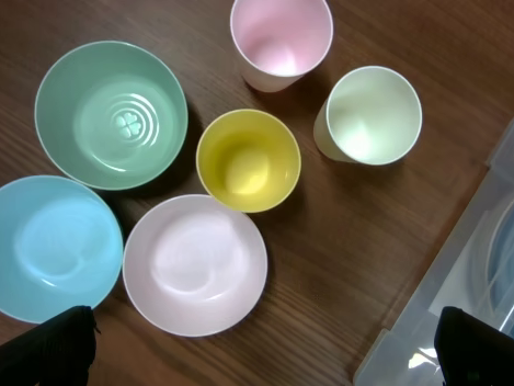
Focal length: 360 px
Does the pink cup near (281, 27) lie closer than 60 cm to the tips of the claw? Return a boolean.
true

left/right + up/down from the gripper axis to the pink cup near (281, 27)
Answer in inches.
0.5 in right, 2.7 in up

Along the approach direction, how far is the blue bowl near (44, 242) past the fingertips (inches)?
8.0 in

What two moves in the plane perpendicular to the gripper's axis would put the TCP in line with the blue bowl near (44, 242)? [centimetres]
20.5 cm left, 10.8 cm down

